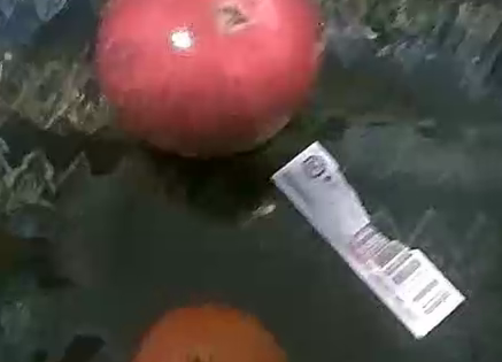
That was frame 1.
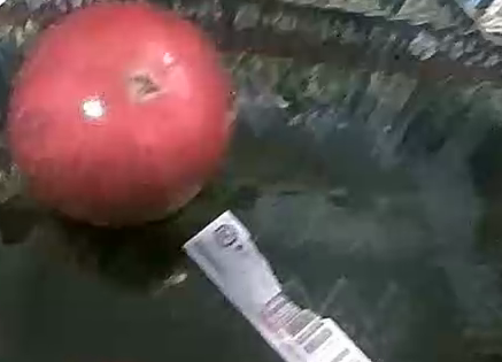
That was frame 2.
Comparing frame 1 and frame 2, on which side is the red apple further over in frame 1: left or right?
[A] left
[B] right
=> [B]
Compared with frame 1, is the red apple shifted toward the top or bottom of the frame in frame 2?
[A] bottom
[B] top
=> [A]
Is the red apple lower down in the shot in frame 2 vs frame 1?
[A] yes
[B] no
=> [A]
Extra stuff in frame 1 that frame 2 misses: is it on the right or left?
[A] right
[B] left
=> [B]
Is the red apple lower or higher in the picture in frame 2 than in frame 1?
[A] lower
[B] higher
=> [A]
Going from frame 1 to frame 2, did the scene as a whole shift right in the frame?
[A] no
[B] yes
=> [A]
